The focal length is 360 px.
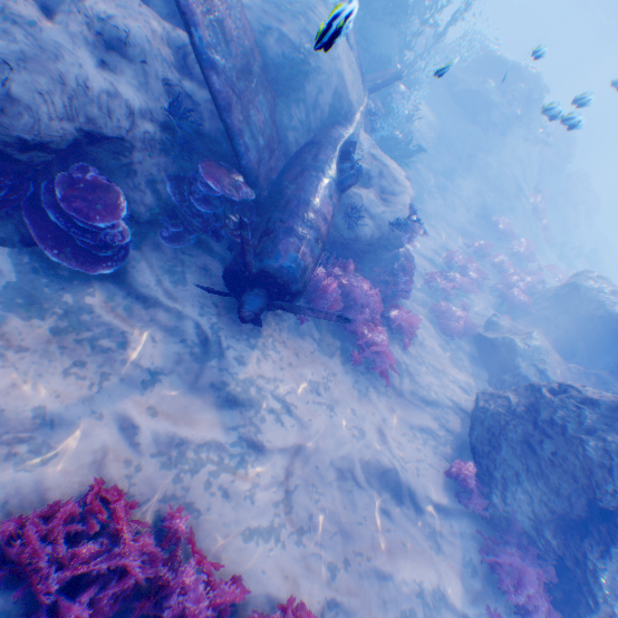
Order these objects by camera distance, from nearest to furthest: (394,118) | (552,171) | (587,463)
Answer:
(587,463) → (394,118) → (552,171)

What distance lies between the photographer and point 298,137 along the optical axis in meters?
8.51

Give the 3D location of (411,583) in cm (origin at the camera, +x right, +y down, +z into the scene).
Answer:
(167, 447, 598)

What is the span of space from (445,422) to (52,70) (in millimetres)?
9907

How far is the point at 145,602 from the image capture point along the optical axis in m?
3.72

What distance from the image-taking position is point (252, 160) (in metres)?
6.79

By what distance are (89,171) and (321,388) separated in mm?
5390

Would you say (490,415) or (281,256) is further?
(490,415)

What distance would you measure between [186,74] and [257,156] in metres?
1.88

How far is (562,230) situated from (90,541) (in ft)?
115

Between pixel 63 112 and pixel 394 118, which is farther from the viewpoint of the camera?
pixel 394 118

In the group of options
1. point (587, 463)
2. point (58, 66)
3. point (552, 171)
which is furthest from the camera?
point (552, 171)

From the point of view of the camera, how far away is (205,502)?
4863 millimetres

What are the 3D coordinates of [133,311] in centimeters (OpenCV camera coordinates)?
(-268, 3, 547)

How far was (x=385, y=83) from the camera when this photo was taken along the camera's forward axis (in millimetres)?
11526

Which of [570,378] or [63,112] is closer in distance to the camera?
[63,112]

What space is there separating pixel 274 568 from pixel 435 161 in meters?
19.2

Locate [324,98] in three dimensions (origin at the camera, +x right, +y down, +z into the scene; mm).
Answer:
(379, -5267, 8735)

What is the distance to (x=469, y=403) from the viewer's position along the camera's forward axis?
9.88 metres

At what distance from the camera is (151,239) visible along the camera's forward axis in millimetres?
6193

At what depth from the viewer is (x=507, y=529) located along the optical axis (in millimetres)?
7421

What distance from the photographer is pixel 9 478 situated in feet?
12.3

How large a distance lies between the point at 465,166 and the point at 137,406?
20804mm
